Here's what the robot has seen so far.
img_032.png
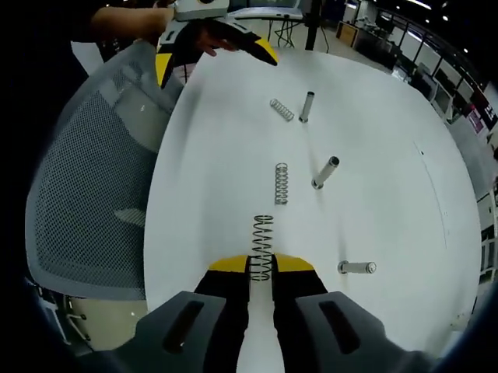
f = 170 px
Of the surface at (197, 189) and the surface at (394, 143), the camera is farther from the surface at (394, 143).
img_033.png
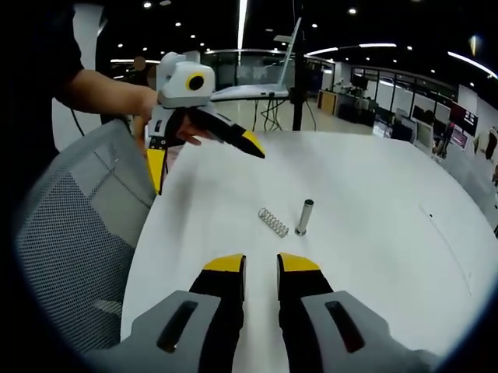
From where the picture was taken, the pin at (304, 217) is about 196 mm away.
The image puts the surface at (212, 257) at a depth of 185 mm.
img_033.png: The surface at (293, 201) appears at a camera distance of 272 mm.
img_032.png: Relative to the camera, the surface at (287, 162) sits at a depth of 225 mm.
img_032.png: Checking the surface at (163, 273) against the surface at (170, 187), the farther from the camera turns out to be the surface at (170, 187).
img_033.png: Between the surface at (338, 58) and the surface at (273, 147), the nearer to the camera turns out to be the surface at (273, 147).
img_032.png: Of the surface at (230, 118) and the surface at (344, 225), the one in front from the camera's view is the surface at (344, 225).
